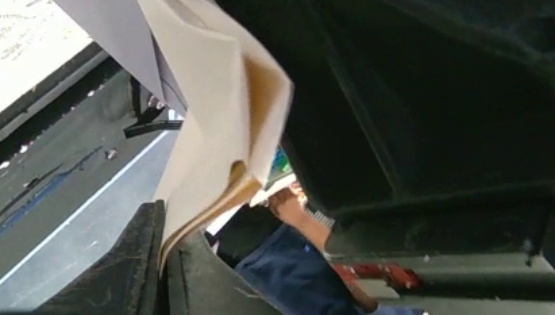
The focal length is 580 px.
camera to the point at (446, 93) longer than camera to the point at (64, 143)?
No
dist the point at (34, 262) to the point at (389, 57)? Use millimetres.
404 millimetres
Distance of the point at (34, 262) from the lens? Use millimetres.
440 millimetres
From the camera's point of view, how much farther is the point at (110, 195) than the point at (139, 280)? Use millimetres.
396 millimetres
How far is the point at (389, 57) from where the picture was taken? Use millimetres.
114 millimetres
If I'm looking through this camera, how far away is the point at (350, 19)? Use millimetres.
112 millimetres
